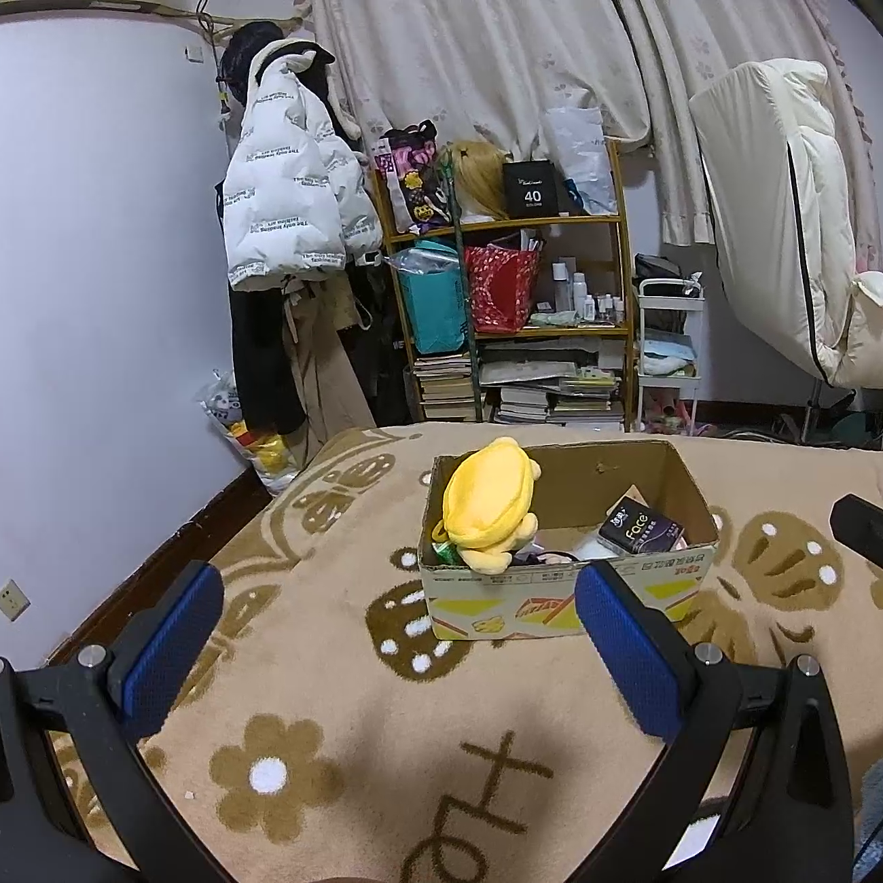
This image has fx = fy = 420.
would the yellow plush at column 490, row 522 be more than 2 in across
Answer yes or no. Yes.
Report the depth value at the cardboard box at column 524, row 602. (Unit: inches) Approximately 12.0 in.
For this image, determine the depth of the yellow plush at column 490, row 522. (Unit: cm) Approximately 27.4 cm.
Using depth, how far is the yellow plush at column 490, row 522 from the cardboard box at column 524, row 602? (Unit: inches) Approximately 3.4 in.
